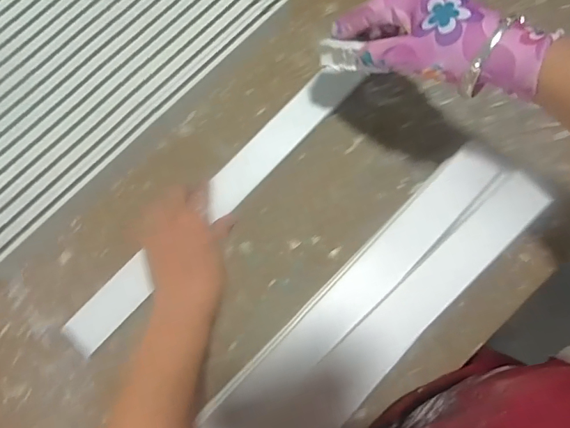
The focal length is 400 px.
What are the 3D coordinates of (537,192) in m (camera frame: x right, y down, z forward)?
(0.226, -0.020, 0.358)

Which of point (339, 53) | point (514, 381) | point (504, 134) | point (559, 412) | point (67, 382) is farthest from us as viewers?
point (504, 134)

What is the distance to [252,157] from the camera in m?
0.434

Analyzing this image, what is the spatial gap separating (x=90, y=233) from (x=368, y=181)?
308mm

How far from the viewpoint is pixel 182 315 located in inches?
12.66

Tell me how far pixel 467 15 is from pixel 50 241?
0.433 meters

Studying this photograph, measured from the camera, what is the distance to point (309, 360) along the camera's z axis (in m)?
0.338

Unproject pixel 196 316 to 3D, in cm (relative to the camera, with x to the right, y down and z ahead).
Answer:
(-7.2, 8.3, 32.7)

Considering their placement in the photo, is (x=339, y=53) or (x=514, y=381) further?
(x=339, y=53)

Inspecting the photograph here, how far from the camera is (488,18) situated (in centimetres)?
28.0

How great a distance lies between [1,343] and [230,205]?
10.67 inches

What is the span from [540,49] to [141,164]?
0.376 meters

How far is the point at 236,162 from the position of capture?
0.432 m

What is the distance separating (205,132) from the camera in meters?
0.451

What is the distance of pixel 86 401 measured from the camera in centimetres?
39.9

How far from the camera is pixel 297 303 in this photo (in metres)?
0.416

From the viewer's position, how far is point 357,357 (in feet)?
1.116

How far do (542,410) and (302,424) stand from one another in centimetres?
17.7

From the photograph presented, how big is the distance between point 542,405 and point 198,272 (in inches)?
9.98

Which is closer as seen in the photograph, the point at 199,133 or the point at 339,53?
the point at 339,53

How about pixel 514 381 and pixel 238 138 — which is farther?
pixel 238 138

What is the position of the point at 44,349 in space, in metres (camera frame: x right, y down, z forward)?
(-0.245, 0.138, 0.408)

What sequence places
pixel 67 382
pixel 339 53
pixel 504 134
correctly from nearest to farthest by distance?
pixel 339 53 → pixel 67 382 → pixel 504 134
